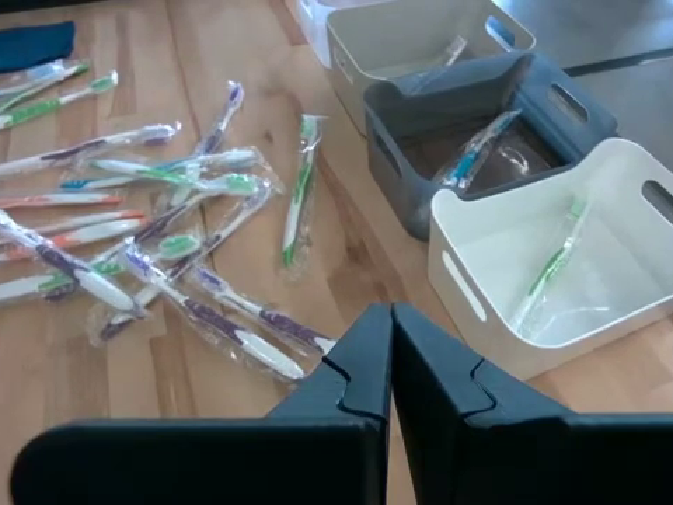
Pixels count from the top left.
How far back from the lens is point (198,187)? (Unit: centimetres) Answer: Roughly 42.6cm from the viewpoint.
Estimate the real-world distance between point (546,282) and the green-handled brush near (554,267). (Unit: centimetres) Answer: Just about 1.7cm.
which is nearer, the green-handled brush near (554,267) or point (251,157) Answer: Looks like the green-handled brush near (554,267).
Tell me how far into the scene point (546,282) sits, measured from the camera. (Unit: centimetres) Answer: It's 36.6cm away.
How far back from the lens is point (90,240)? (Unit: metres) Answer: I'd estimate 0.401m.
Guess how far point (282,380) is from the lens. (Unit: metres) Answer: Looks like 0.328m.
